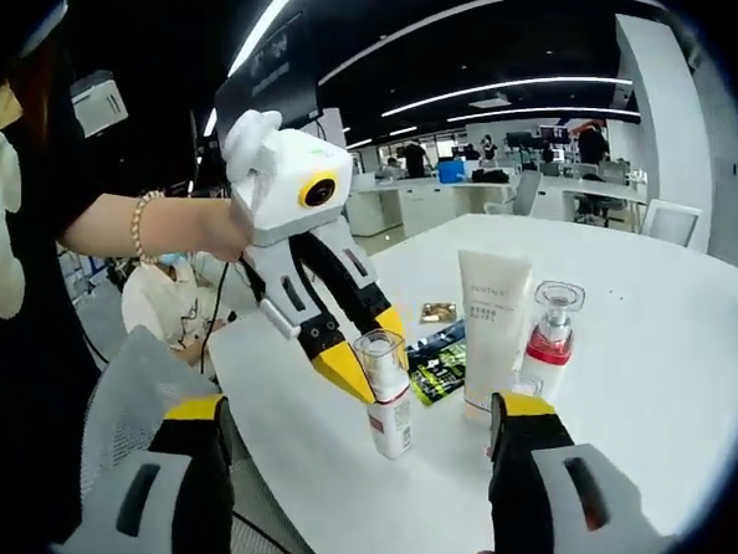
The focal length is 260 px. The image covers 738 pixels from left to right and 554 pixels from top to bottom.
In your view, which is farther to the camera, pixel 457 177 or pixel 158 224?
pixel 457 177

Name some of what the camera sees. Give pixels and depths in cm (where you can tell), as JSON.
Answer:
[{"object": "clear-capped bottle", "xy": [387, 394]}, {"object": "white tube", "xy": [495, 326], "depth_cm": 18.8}, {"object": "red-collared bottle", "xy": [549, 332], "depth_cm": 15.4}]

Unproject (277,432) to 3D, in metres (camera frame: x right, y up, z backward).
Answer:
(-0.114, -0.196, -0.273)

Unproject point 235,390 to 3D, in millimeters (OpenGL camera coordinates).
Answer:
(-215, -183, -356)

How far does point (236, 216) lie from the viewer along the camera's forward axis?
17.1 cm

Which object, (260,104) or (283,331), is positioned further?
(260,104)

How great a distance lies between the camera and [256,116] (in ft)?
0.421

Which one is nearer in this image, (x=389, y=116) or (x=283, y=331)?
(x=283, y=331)

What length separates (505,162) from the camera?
4.586 meters

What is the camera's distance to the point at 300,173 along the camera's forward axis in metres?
0.137

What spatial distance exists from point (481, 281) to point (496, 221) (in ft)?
3.029

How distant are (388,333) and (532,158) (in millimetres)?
5627

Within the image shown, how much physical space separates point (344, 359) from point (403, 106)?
5869mm

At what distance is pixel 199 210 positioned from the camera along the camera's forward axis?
0.192 meters

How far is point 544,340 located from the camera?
0.515 feet

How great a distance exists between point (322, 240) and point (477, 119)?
20.431 feet

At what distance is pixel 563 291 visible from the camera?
0.151 metres

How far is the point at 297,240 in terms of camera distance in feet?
0.630
